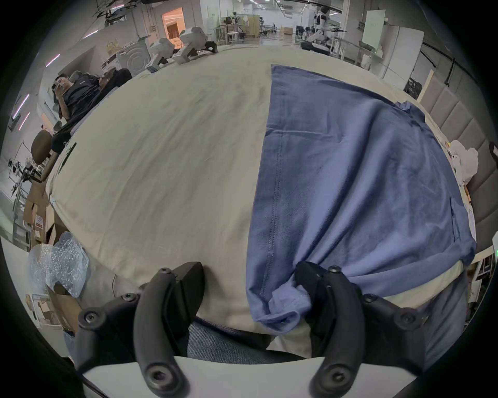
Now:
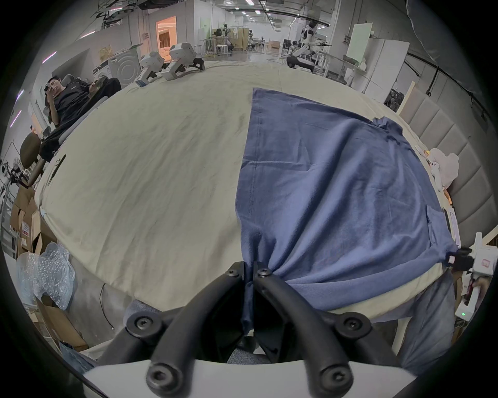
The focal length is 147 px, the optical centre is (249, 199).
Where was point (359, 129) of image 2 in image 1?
[384, 110]
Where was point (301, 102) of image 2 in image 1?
[323, 79]
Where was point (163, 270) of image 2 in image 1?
[171, 254]
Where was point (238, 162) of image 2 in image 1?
[261, 130]
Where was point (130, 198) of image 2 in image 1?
[138, 173]
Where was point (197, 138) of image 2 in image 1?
[214, 109]
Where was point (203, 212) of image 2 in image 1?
[221, 184]
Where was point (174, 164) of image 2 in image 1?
[188, 135]
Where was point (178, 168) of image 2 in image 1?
[192, 139]
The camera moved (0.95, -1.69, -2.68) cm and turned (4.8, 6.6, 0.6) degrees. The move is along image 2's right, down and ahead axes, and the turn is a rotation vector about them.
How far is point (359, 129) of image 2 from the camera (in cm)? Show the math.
Match in image 1: (384, 110)
Lens distortion: too large to triangulate
Estimated depth ≈ 29.1 cm
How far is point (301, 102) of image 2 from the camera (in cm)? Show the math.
Match in image 1: (323, 79)
Lens distortion: too large to triangulate
Estimated depth ≈ 31.9 cm
